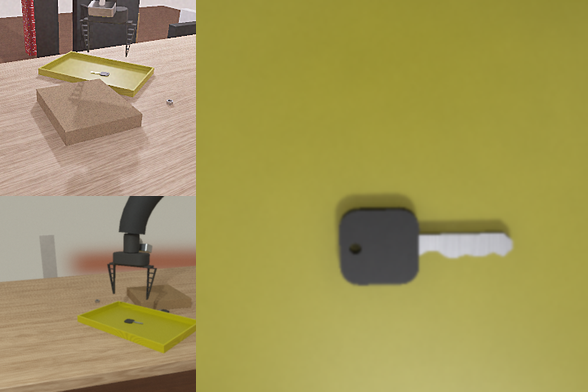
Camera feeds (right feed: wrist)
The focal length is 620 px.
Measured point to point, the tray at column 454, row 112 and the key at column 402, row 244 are forty-seven millimetres apart.
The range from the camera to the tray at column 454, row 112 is one hundred ninety-nine millimetres.
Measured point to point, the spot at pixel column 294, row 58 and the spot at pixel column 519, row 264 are one hundred three millimetres apart.
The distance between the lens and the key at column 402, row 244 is two hundred nine millimetres.
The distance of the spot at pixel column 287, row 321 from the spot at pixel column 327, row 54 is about ninety-four millimetres.
